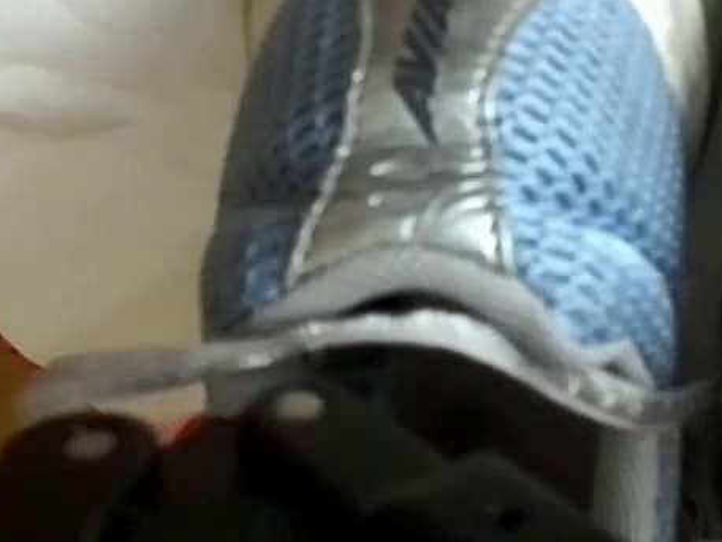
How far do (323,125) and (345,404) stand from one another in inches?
1.74

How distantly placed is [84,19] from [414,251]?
0.123 metres

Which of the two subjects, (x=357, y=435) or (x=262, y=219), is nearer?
(x=357, y=435)

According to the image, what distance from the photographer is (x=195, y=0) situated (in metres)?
0.226

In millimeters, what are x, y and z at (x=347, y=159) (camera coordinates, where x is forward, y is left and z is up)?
(144, 1, 14)

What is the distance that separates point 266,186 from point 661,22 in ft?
0.225

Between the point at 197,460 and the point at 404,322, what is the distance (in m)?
0.028

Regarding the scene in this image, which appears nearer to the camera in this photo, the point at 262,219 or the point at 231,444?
the point at 231,444

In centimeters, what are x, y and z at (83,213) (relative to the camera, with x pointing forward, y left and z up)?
(27.1, 6.2, 1.4)

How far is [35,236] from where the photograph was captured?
0.915ft

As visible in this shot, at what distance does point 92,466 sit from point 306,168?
1.97 inches

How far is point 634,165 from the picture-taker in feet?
0.503

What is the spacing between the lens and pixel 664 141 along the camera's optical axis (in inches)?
6.36

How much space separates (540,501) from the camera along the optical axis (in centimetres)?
9.4

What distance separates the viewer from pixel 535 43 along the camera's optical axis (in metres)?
0.154

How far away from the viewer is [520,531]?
0.091 meters

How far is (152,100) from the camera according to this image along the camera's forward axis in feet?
0.804

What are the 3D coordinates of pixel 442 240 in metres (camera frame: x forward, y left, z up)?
(0.136, -0.010, 0.004)

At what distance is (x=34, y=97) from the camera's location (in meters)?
0.248
